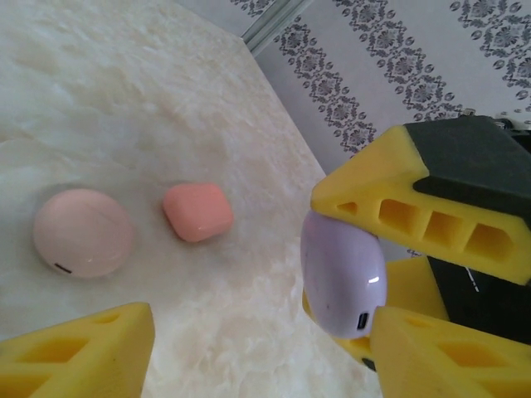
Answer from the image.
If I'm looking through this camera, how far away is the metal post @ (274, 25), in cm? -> about 66 centimetres
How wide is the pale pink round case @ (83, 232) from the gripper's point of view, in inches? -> about 2 inches
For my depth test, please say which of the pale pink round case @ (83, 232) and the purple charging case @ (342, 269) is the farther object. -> the pale pink round case
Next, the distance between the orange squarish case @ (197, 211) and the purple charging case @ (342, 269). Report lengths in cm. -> about 16 centimetres
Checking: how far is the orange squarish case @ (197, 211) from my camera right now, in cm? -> about 24 centimetres
